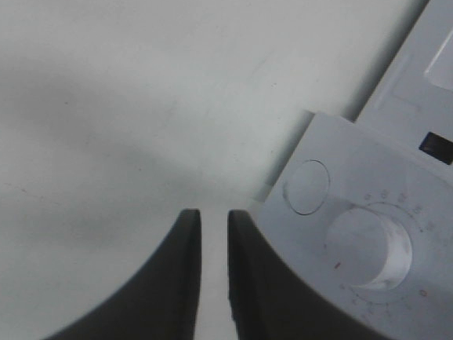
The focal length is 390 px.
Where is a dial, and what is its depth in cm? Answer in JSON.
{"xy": [367, 250], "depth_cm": 18.1}
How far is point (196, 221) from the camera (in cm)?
11.2
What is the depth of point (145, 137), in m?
0.247
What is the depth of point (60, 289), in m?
0.270
